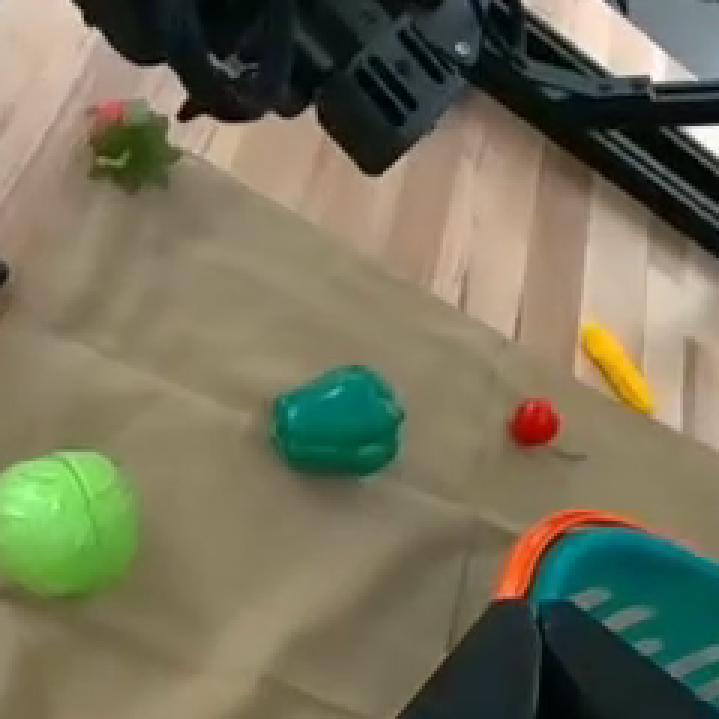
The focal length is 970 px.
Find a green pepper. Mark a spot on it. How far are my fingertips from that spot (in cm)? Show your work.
Where the fingertips would meet: at (551, 651), depth: about 11.0 cm
Green pepper: at (340, 414), depth: about 40.6 cm
Forward = object depth - fingertip depth = 40.6 - 11.0 = 29.6 cm
Right of the fingertips: about -6.1 cm
Down from the fingertips: about -4.7 cm
Total distance = sqrt(forward^2 + right^2 + down^2) = sqrt(29.6^2 + (-6.1)^2 + (-4.7)^2) = 30.6 cm
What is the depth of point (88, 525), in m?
0.325
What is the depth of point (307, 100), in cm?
32.5
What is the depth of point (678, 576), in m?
0.411
